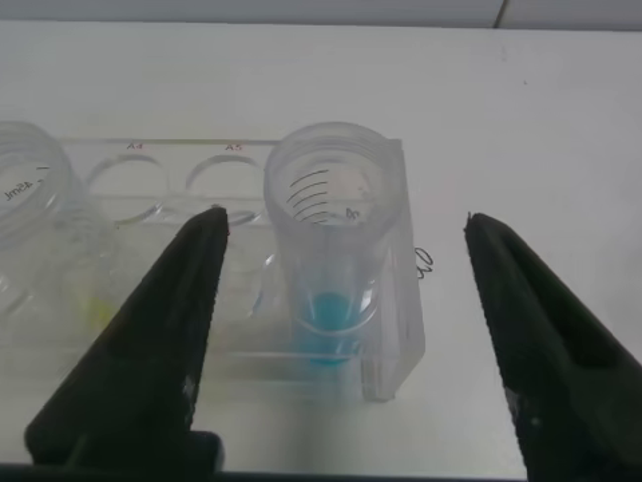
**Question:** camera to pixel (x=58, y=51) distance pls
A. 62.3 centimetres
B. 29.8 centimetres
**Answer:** B. 29.8 centimetres

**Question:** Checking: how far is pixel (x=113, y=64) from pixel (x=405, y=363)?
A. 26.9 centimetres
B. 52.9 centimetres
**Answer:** A. 26.9 centimetres

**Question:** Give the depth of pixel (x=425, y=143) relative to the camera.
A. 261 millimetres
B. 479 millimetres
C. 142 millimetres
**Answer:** A. 261 millimetres

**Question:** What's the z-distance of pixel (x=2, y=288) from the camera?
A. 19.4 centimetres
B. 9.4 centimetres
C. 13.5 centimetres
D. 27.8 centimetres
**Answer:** A. 19.4 centimetres

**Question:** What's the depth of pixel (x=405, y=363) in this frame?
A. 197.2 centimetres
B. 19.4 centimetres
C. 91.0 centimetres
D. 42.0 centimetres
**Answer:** B. 19.4 centimetres

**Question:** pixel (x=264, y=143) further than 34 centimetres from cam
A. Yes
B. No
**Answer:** B. No

